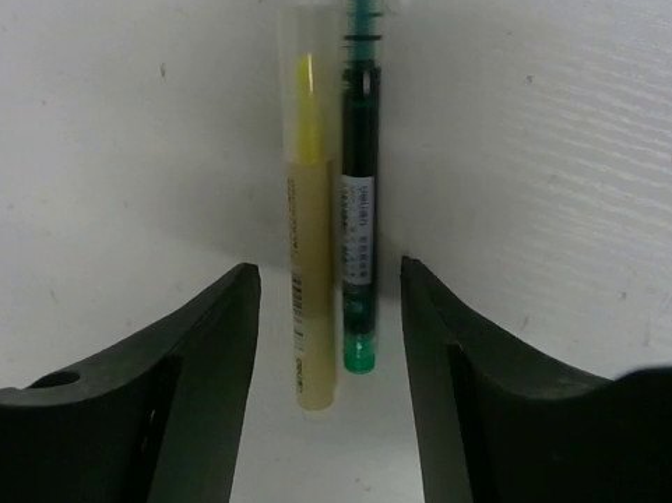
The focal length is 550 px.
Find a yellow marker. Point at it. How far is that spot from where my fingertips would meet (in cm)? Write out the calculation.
Where the fingertips would meet: at (329, 272), depth ≈ 14.9 cm
Yellow marker: at (308, 25), depth ≈ 13.7 cm
Forward = object depth − fingertip depth = 13.7 − 14.9 = -1.2 cm
Right of the fingertips ≈ -0.5 cm
Down from the fingertips ≈ -6.3 cm
Straight-line distance = √(forward² + right² + down²) = √((-1.2)² + (-0.5)² + (-6.3)²) = 6.4 cm
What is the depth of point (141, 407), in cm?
6.8
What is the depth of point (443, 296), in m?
0.114
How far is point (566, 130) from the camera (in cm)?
12.9
